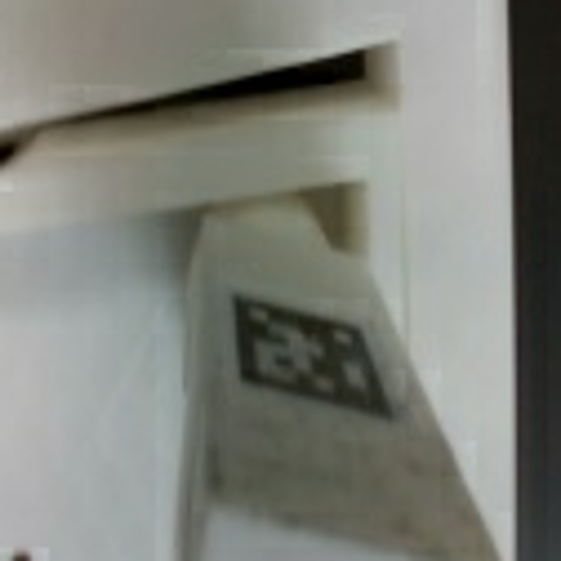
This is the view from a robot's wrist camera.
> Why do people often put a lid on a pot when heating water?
A lid keeps heat in, so the water boils sooner.
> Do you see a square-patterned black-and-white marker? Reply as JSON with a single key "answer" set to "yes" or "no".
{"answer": "yes"}
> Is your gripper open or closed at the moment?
Can't tell from this view
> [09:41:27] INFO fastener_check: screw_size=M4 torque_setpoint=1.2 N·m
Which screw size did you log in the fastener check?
The logged screw size is M4.
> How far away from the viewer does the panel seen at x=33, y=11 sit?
0.115 metres
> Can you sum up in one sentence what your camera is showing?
A blurry close-up of pale, off-white parts, with a tapered piece bearing a printed marker and a dark strip along the right side.
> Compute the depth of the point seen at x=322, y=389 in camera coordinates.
0.091 metres
